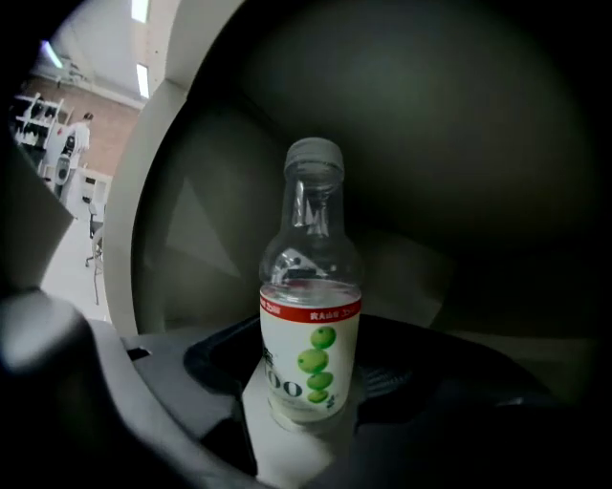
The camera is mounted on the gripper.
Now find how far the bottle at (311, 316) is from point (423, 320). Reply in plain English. The distance from point (423, 320) to the bottle at (311, 316) is 11.9 in.
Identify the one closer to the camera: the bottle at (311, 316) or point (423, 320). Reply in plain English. Of the two, the bottle at (311, 316) and point (423, 320), the one nearest the camera is the bottle at (311, 316).
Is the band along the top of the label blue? No, it's red.
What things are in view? A clear plastic bottle with a fruit-printed label, dark gripper parts, a dark curved enclosure, and a bright room with a person and shelves in the background.
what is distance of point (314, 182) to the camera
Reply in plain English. From where the picture was taken, point (314, 182) is about 3.4 in away.
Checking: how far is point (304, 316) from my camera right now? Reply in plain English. The range from the camera to point (304, 316) is 2.5 in.
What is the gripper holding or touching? A clear plastic bottle sits between the dark gripper parts, though it's not clear whether they are gripping it.
